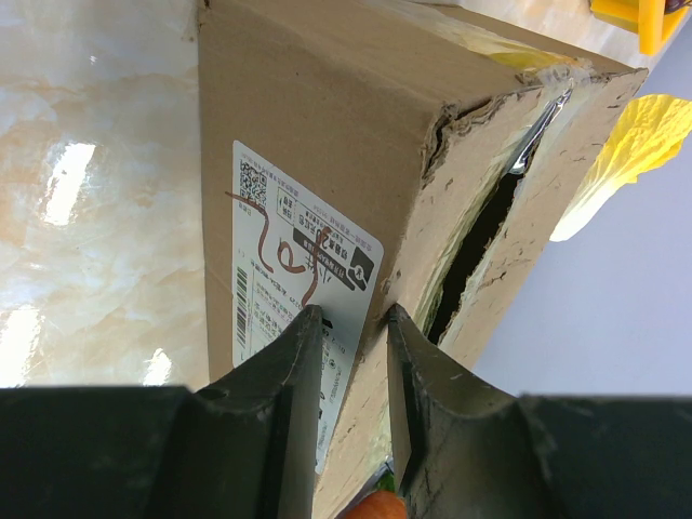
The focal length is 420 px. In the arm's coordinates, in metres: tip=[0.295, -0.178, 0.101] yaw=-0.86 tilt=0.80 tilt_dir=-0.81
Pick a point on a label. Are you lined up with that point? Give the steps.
Label: pixel (282, 221)
Going straight down, the gripper lands at: (354, 314)
Gap right in the picture: about -0.003 m
Gap up in the picture: about 0.026 m
Picture right, in the arm's axes = (cos(yaw), sin(yaw)) = (cos(-0.86), sin(-0.86)) = (0.652, -0.758)
Picture up, in the arm's axes = (-sin(yaw), cos(yaw)) = (0.758, 0.652)
Move = gap right * picture right + gap up * picture up = -0.003 * (0.652, -0.758) + 0.026 * (0.758, 0.652) = (0.018, 0.019) m
New position = tip + move = (0.295, -0.178) + (0.018, 0.019) = (0.313, -0.159) m
Distance to move = sqrt(0.018^2 + 0.019^2) = 0.026 m
Lined up (within 0.02 m)? 0.026 >= 0.02, so no
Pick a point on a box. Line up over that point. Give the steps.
Box: pixel (369, 124)
Going straight down, the gripper lands at: (354, 314)
Gap right in the picture: about 0.008 m
Gap up in the picture: about 0.070 m
Picture right, in the arm's axes = (cos(yaw), sin(yaw)) = (cos(-0.86), sin(-0.86)) = (0.652, -0.758)
Picture up, in the arm's axes = (-sin(yaw), cos(yaw)) = (0.758, 0.652)
Move = gap right * picture right + gap up * picture up = 0.008 * (0.652, -0.758) + 0.070 * (0.758, 0.652) = (0.058, 0.040) m
New position = tip + move = (0.295, -0.178) + (0.058, 0.040) = (0.353, -0.138) m
Distance to move = sqrt(0.058^2 + 0.040^2) = 0.070 m
Lined up already (within 0.02 m)? 0.070 >= 0.02, so no
